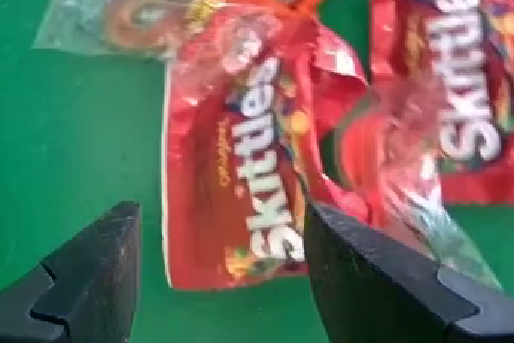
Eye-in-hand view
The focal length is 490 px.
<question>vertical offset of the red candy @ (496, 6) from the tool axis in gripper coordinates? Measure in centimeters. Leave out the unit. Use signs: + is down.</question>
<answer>-4.6</answer>
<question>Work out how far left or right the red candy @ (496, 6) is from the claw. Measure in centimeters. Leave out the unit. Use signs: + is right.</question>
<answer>7.4</answer>
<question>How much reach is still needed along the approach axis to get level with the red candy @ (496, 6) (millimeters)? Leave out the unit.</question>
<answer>41</answer>
